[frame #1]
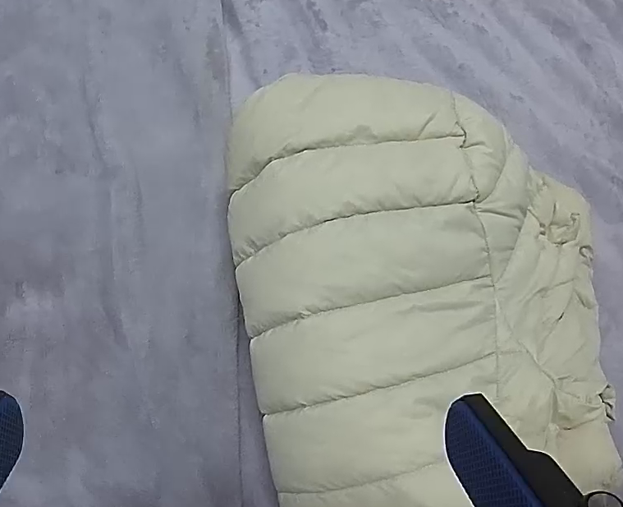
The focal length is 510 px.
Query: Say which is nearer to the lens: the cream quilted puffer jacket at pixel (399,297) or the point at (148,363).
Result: the cream quilted puffer jacket at pixel (399,297)
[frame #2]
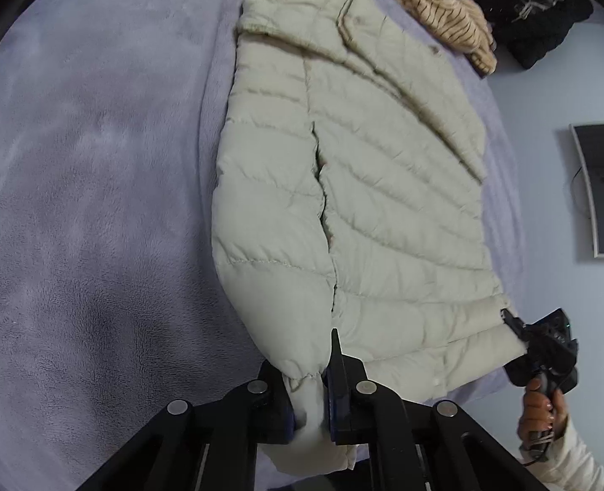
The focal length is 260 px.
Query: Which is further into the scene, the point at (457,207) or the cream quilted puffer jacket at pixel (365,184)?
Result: the point at (457,207)
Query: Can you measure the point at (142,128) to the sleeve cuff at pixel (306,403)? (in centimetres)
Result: around 17.6cm
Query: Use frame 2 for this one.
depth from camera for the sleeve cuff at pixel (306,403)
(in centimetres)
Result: around 7.8cm
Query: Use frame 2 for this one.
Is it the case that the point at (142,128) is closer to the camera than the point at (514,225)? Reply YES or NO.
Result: YES
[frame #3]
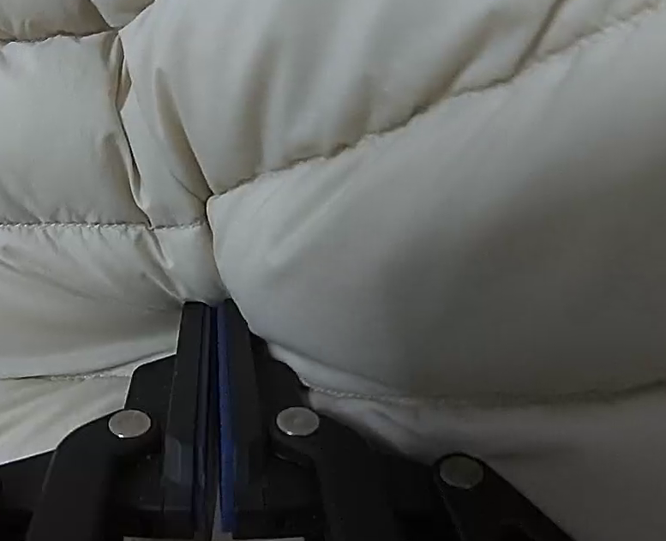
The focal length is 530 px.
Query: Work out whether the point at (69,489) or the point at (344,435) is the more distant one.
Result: the point at (344,435)
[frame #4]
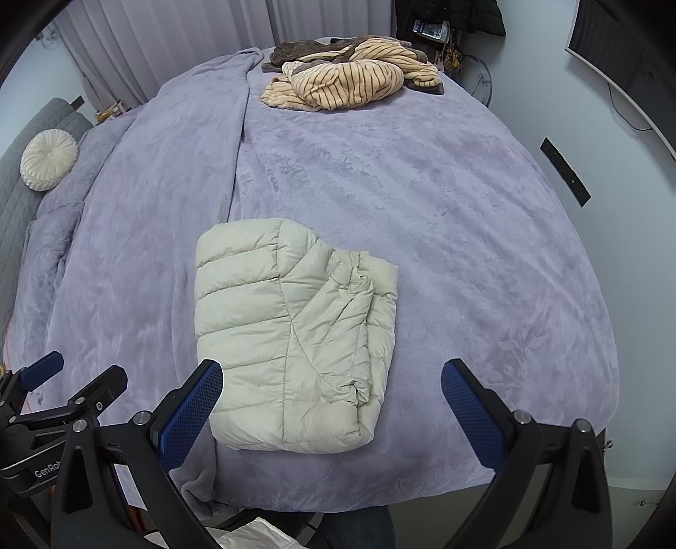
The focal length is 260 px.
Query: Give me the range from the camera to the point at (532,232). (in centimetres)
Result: around 38.2cm
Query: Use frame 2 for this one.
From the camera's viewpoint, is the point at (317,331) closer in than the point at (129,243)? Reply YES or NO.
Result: YES
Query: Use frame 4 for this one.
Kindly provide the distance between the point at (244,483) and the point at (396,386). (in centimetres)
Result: around 26.9cm
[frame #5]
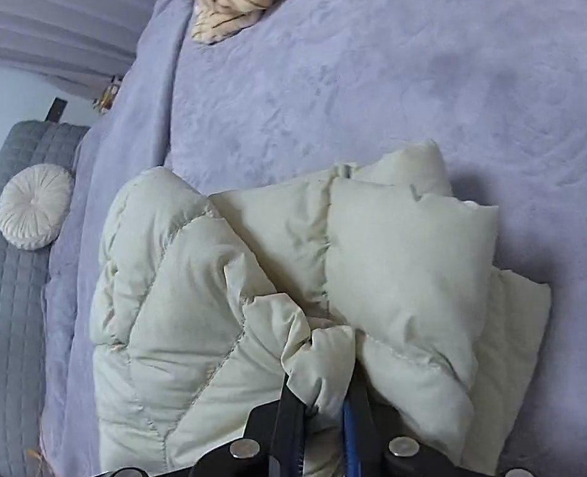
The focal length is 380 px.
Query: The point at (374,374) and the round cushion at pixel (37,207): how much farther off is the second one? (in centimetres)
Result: around 124.8cm
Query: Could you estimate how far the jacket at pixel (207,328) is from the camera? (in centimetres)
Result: around 12.0cm
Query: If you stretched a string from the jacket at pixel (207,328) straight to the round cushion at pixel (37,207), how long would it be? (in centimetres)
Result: around 163.0cm
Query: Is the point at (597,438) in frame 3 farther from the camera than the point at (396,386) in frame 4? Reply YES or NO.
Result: NO
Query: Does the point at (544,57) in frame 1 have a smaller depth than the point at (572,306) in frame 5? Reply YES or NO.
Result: NO
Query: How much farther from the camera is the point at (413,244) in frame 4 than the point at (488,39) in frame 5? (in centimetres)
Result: 25.5cm
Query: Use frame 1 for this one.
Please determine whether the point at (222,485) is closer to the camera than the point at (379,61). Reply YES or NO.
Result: YES
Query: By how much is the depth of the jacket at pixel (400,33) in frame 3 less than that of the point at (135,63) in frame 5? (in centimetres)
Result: 85.7cm
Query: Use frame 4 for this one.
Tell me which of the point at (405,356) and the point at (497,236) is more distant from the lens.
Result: the point at (497,236)
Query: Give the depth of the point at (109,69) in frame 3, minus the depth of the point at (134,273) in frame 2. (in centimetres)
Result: -2.8cm
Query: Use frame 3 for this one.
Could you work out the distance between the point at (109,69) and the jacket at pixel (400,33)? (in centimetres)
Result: around 6.4cm
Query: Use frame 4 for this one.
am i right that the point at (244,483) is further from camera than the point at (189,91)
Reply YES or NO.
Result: NO
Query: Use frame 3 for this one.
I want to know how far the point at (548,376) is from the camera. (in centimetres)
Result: around 7.9cm
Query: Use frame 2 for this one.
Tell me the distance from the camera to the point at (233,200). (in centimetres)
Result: around 11.9cm
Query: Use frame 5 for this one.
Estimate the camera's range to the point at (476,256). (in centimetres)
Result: around 9.8cm
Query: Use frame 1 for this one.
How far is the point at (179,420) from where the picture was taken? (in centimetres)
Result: around 31.6cm
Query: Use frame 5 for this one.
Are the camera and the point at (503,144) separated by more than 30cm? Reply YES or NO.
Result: NO
